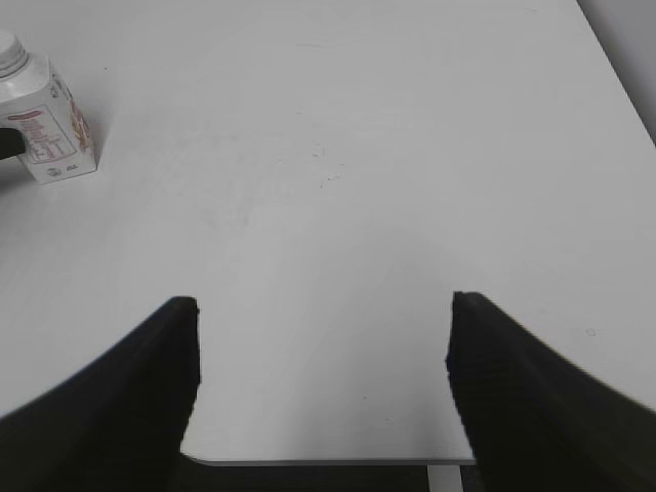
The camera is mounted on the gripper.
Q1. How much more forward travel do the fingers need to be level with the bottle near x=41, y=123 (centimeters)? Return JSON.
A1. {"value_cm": 29.6}

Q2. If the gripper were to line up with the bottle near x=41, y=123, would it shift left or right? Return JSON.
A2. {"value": "left"}

